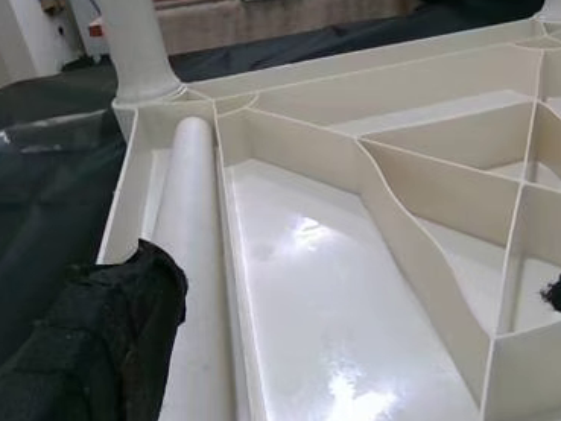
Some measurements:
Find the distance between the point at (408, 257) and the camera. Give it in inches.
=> 10.1 inches.
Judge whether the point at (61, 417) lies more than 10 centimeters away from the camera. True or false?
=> False.
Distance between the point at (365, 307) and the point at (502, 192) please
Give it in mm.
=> 80 millimeters.
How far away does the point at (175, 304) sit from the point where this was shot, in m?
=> 0.104 meters.
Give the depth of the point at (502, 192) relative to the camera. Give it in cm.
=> 26.3 centimeters.
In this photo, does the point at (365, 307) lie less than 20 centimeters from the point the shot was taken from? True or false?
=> False.
